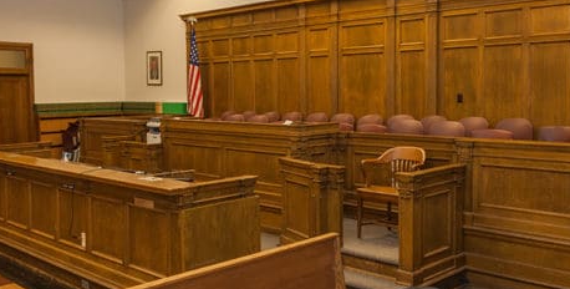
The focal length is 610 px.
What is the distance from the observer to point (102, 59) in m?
12.1

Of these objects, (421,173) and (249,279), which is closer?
(249,279)

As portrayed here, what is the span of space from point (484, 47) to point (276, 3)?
343 cm

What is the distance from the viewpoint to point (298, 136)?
587 centimetres

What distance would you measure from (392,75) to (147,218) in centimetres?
481

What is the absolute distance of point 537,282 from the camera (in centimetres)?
465

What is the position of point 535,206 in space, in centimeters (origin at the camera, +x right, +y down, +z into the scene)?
(189, 46, 470)

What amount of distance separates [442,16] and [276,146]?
120 inches

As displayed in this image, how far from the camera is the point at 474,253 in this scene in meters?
4.99

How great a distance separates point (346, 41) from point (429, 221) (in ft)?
14.8

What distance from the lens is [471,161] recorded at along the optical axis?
4989 mm

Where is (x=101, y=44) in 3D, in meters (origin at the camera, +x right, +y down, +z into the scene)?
(-3.68, -2.01, 12.06)

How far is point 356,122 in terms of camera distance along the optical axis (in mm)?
8307

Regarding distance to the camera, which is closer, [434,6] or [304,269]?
[304,269]

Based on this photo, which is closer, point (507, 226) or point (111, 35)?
point (507, 226)

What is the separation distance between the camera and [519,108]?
7063mm

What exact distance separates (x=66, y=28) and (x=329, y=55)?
5.59 metres

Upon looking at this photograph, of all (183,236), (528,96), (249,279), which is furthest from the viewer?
(528,96)

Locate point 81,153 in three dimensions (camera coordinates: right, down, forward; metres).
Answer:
(-3.35, 0.15, 9.95)

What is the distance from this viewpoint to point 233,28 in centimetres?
1023

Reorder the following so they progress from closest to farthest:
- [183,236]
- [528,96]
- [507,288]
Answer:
[183,236] → [507,288] → [528,96]

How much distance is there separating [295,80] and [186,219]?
18.6 feet

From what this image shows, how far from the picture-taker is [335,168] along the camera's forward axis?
188 inches
